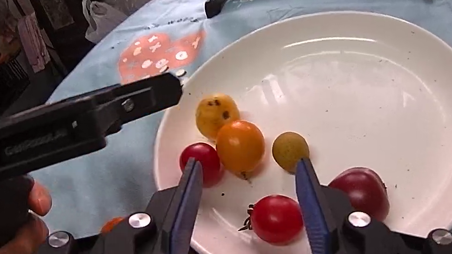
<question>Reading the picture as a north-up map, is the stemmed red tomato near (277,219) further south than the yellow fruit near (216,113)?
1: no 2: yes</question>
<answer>2</answer>
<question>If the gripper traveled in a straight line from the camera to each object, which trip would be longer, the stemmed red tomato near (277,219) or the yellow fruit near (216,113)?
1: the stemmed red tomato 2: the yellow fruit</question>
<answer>2</answer>
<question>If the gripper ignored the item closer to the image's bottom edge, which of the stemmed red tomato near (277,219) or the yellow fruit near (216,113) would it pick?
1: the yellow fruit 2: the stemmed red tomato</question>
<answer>1</answer>
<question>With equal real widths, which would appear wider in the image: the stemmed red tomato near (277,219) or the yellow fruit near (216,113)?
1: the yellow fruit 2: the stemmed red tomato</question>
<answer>2</answer>
